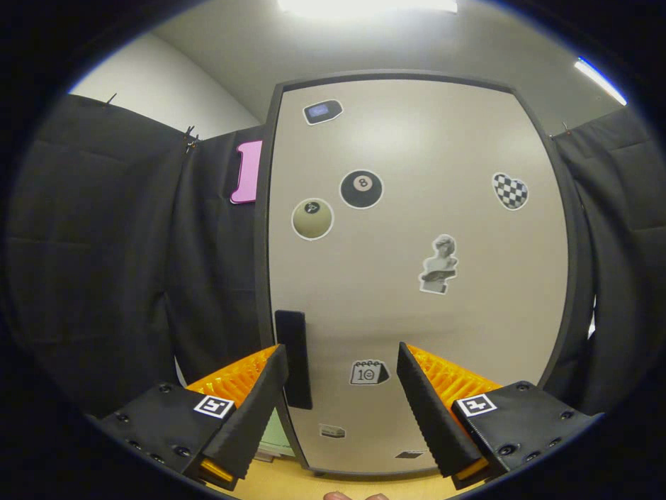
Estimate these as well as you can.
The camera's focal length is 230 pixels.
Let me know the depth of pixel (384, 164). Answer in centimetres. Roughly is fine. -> 23
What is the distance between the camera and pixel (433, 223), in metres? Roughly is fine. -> 0.22
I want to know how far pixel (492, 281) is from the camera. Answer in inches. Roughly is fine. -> 8
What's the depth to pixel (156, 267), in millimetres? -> 713
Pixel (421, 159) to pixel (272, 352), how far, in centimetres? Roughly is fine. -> 25
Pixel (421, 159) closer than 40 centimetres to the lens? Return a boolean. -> True
